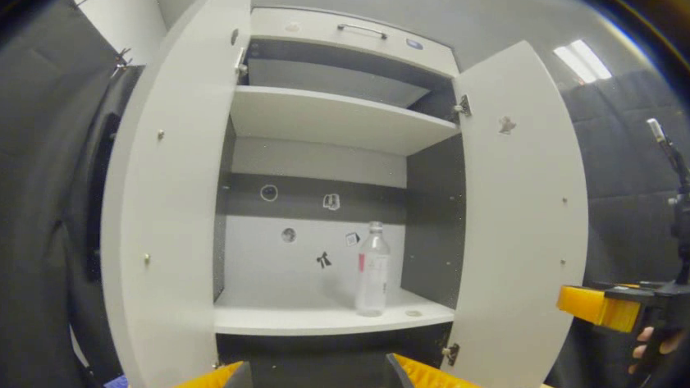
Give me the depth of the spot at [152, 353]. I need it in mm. roughly 117 mm
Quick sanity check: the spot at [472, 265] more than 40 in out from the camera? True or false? false
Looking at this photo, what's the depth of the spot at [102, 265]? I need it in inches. roughly 3.9 in
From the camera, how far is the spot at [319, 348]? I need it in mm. roughly 610 mm
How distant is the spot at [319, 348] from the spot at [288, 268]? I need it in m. roughly 0.279 m
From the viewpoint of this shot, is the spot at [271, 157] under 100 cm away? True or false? true
